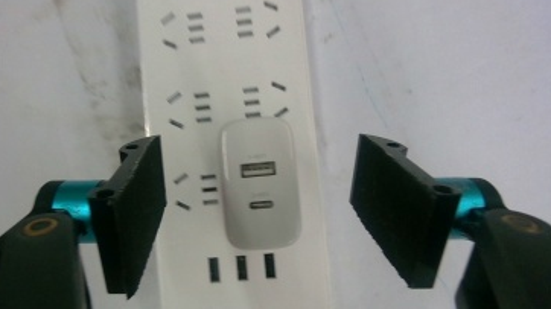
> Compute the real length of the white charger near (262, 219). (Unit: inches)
2.5 inches
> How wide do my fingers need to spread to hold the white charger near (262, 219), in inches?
1.5 inches
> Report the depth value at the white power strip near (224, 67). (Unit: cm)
16.9 centimetres
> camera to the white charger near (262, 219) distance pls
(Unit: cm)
16.5 centimetres
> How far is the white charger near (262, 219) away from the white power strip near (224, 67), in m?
0.080 metres
